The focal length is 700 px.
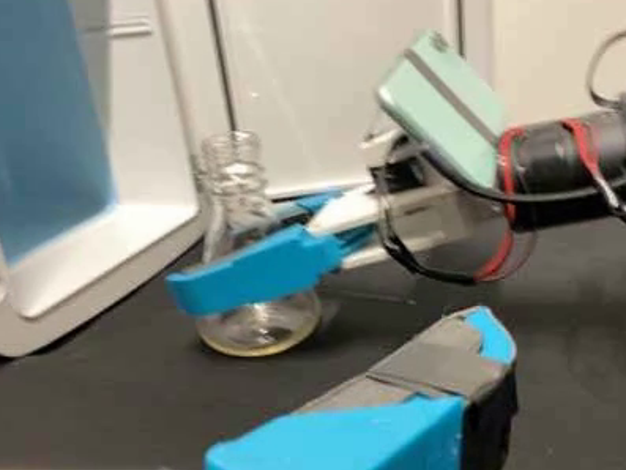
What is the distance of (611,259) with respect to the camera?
0.517m

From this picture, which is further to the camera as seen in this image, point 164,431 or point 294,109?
point 294,109

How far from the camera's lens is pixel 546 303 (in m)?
0.466

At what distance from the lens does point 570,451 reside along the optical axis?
0.327 metres

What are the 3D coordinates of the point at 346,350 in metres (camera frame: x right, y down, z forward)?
(0.021, 0.074, 0.443)

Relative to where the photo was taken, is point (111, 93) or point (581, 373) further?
point (111, 93)

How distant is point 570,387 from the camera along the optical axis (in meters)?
0.374

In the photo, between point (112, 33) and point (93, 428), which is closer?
point (93, 428)

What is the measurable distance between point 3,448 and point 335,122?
38.1cm

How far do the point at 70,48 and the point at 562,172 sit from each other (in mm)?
451

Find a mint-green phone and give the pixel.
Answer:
[442,106]

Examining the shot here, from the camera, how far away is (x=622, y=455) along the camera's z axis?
12.61 inches

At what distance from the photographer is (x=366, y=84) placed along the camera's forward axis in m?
0.635

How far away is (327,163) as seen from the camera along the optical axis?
660mm

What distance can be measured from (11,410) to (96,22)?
0.338 metres

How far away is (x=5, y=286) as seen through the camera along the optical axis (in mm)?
463

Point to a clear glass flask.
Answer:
(238, 216)

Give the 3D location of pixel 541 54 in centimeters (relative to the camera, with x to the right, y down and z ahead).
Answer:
(24.0, -19.0, 73.2)

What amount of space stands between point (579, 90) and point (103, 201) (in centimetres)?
49.5
